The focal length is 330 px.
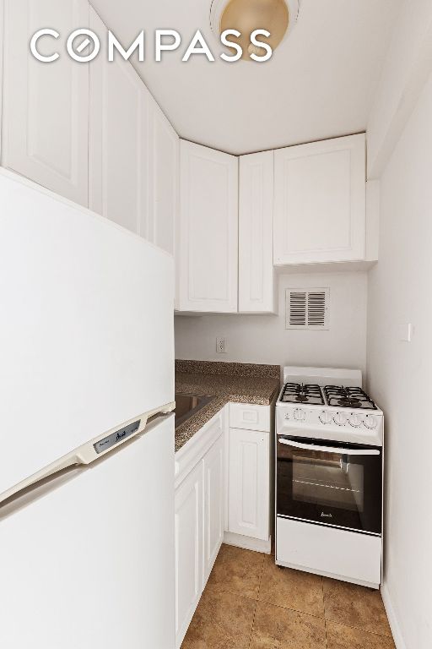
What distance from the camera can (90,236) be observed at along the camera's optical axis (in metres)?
0.59

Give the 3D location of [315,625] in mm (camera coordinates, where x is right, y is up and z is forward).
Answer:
(436, -1312, 1430)

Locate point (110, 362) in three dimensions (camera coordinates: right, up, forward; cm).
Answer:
(-21, -7, 65)

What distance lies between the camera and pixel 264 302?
209cm

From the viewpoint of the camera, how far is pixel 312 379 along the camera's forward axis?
2.27 meters

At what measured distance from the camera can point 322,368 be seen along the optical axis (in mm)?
2273

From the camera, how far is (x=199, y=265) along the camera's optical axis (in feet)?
6.69

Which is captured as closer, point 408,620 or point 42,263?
point 42,263

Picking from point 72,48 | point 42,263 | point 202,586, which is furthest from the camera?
point 202,586

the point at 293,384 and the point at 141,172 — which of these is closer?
the point at 141,172

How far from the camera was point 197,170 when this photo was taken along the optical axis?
201 cm

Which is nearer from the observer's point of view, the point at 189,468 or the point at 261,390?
the point at 189,468

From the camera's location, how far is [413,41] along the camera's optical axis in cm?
102

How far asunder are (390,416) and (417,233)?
87 centimetres

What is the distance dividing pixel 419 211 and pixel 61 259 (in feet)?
4.10

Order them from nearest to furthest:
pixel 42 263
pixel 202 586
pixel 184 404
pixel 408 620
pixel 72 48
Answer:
pixel 42 263
pixel 72 48
pixel 408 620
pixel 202 586
pixel 184 404

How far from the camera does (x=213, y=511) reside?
1.66 metres

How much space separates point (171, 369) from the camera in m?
0.99

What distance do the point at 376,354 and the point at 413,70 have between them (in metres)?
1.33

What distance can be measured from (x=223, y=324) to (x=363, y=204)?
1241 millimetres

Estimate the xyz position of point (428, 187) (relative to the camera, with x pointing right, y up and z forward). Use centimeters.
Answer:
(72, 47, 112)

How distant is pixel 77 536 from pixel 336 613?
1540 millimetres

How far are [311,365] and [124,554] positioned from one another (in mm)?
1893
